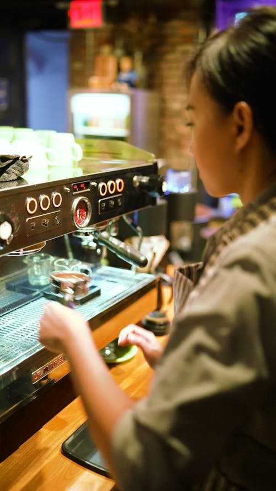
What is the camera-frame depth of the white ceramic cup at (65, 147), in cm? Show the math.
Edges: (48, 150), (82, 150)
True size parallel to the image plane: about 9.3 cm
Apparent size = 82 - 48 = 34 px
Focal length: about 470 px
Depth = focal length * true size / apparent size = 470 * 9.3 / 34 = 128.6 cm
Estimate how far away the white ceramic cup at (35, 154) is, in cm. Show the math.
Edges: (14, 152), (55, 152)
True size parallel to the image plane: about 10.2 cm
Apparent size = 55 - 14 = 41 px
Depth = focal length * true size / apparent size = 470 * 10.2 / 41 = 116.9 cm
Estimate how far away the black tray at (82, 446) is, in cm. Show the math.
Edges: (84, 422), (108, 477)
True size parallel to the image plane: about 12.3 cm
Apparent size = sqrt((108 - 84)^2 + (477 - 422)^2) = 60 px
Depth = focal length * true size / apparent size = 470 * 12.3 / 60 = 96.3 cm
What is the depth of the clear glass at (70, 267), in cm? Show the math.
Edges: (53, 264), (91, 269)
True size parallel to the image plane: about 10.7 cm
Apparent size = sqrt((91 - 53)^2 + (269 - 264)^2) = 38 px
Depth = focal length * true size / apparent size = 470 * 10.7 / 38 = 132.3 cm
